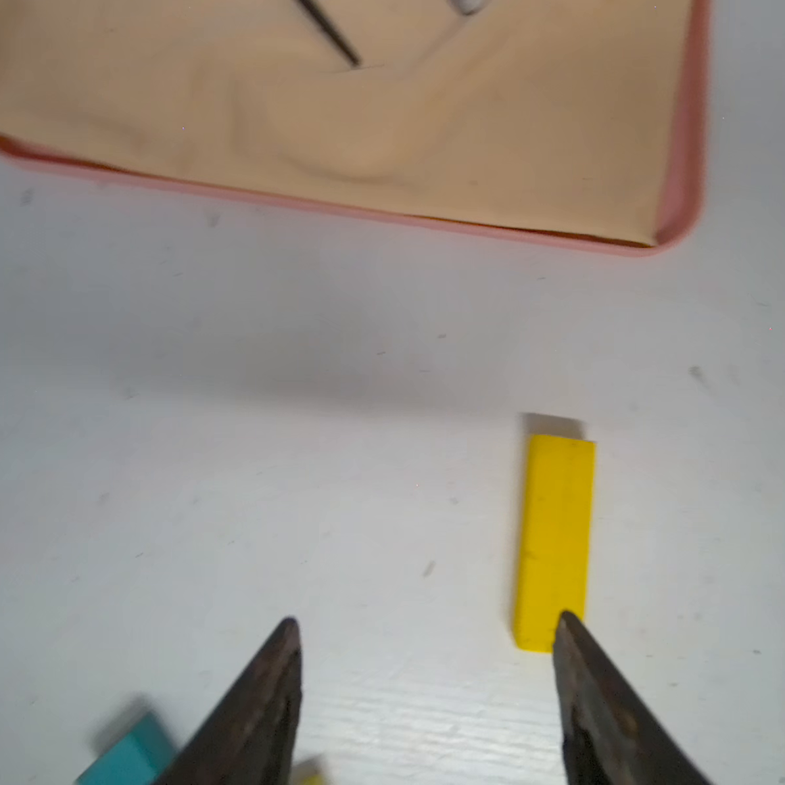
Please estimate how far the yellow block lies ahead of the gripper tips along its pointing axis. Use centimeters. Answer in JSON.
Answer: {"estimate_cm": 9}
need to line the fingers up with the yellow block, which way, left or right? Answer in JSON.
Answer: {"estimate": "right"}
